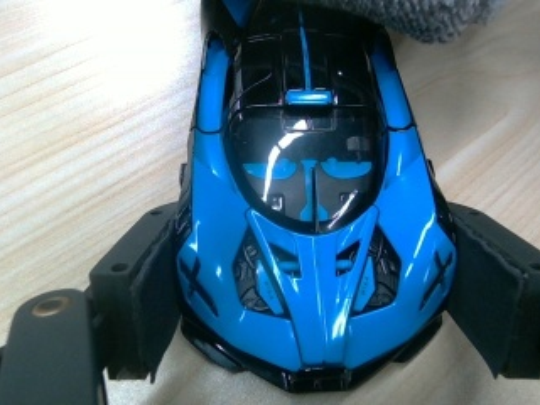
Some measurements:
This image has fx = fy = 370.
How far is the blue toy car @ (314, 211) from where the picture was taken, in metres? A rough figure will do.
approximately 0.08 m
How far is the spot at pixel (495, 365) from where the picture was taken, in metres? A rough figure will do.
approximately 0.07 m
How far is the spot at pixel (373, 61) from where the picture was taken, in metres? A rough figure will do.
approximately 0.10 m
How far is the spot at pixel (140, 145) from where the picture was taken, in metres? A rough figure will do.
approximately 0.13 m
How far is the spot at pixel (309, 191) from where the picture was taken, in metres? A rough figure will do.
approximately 0.08 m
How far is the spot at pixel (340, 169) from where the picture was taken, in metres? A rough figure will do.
approximately 0.08 m
